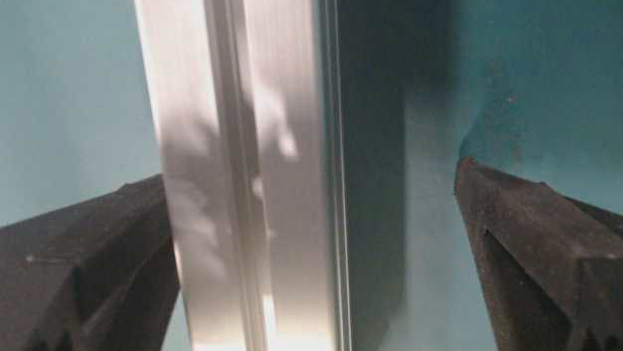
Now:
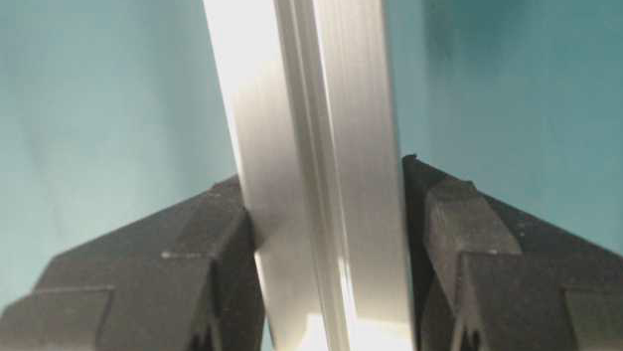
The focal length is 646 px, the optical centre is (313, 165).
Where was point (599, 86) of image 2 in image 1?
out of view
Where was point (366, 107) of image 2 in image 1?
moved
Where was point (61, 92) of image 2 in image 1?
out of view
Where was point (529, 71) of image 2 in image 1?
out of view
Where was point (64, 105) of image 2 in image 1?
out of view
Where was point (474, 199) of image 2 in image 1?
on the gripper
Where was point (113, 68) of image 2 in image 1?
out of view
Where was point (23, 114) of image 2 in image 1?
out of view
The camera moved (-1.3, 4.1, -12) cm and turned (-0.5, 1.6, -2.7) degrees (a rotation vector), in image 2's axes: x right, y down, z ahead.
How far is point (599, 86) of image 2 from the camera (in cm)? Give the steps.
Match in image 1: out of view, so can't triangulate
Depth by eye ≈ 29.0 cm
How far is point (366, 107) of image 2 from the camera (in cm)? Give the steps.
Match in image 1: it moved, so can't triangulate
Depth by eye ≈ 10.9 cm
